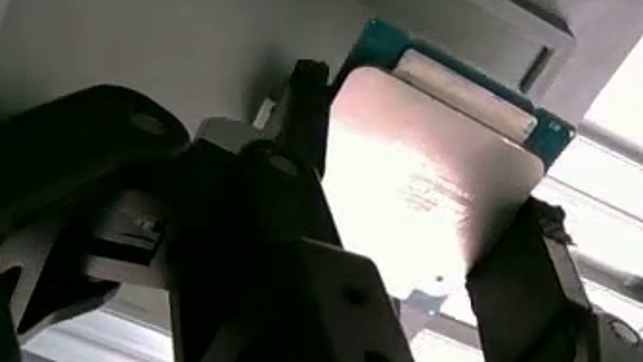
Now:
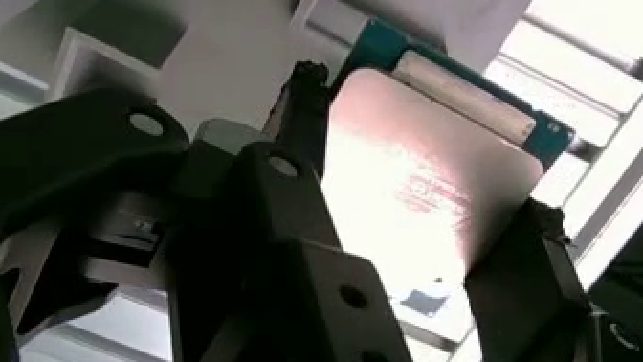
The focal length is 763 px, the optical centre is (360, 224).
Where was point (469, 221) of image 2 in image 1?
moved
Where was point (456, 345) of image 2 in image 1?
out of view
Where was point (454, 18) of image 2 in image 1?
hidden
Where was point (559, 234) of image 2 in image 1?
on the gripper
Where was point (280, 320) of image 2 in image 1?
on the gripper
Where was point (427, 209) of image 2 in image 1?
moved
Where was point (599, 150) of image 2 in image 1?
out of view
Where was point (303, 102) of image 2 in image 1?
on the gripper
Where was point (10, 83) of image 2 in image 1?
out of view
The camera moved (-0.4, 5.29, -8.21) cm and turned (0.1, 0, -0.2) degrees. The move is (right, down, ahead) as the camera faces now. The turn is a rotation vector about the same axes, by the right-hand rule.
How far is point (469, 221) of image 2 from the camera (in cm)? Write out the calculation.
Same point in image 1: it moved, so can't triangulate
Depth by eye ≈ 14.9 cm
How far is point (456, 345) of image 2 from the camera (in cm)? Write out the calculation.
Same point in image 1: out of view, so can't triangulate
Depth by eye ≈ 37.6 cm
